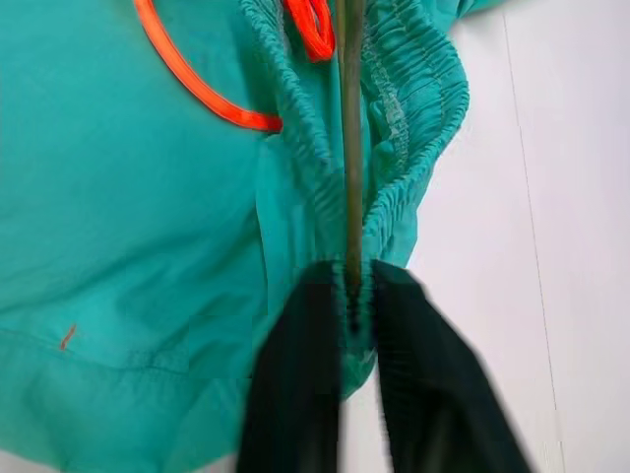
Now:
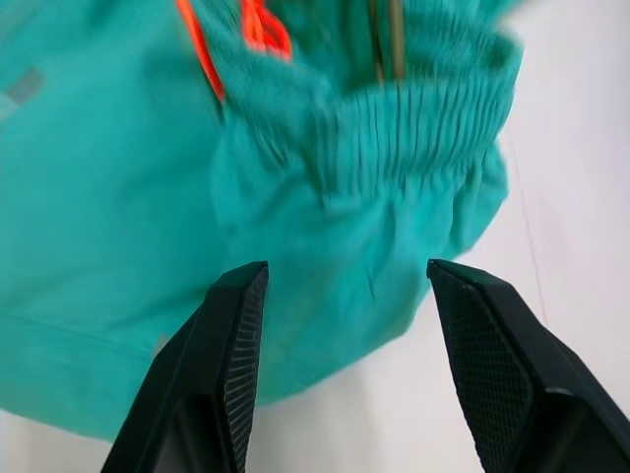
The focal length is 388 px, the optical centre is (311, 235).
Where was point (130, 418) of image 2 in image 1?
on the gripper
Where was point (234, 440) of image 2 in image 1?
on the gripper
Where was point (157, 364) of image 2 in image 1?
on the gripper
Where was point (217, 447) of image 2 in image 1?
on the gripper
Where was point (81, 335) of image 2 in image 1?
out of view
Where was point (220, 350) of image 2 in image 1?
on the gripper
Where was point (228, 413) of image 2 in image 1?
on the gripper
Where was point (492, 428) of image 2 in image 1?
on the gripper
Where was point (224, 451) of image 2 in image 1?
on the gripper
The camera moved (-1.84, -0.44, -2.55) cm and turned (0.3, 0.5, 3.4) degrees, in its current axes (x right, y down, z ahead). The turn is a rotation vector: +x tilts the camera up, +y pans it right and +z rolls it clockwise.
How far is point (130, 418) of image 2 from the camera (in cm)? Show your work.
Same point in image 1: it moves with the camera, so can't triangulate
Estimated depth ~ 5.8 cm
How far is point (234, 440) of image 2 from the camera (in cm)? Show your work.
Same point in image 1: it moves with the camera, so can't triangulate
Estimated depth ~ 6.6 cm
